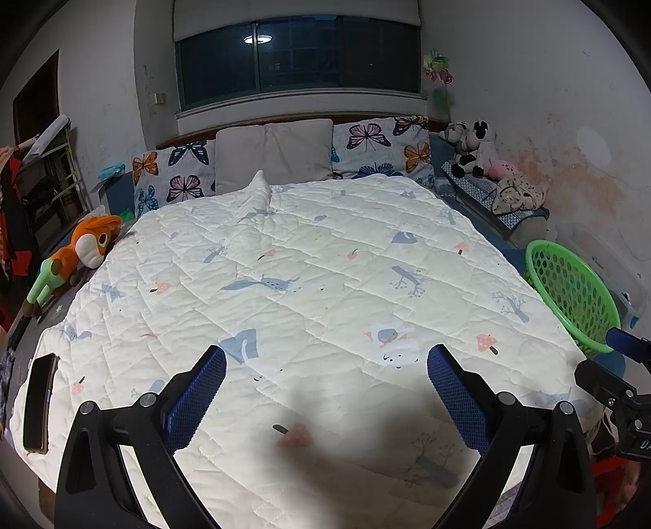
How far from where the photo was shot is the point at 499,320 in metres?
0.241

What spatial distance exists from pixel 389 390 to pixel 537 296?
0.866ft

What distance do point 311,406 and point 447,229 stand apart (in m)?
0.366

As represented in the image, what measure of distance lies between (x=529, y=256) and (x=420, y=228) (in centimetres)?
20.6

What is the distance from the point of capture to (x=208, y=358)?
0.093 metres

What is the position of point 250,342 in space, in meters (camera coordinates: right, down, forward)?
(-0.075, 0.067, 0.243)

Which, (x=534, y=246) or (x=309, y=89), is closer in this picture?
(x=534, y=246)

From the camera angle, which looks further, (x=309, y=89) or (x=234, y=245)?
(x=309, y=89)

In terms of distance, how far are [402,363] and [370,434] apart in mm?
75

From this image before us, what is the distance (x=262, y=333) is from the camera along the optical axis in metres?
0.252

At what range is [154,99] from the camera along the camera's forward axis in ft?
3.475

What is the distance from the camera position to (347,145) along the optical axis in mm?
1077

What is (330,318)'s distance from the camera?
10.45 inches

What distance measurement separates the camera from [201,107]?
144.8 centimetres

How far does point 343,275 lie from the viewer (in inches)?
12.48

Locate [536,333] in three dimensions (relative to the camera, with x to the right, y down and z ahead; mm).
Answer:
(259, 68, 219)

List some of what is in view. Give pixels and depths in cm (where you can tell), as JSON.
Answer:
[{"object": "white quilt", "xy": [304, 264], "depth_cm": 33.9}, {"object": "orange plush toy", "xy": [81, 252]}, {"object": "grey pillow", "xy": [276, 150], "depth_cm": 104.5}, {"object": "phone", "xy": [38, 403]}]

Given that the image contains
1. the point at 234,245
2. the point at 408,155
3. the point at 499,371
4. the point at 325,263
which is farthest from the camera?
the point at 408,155
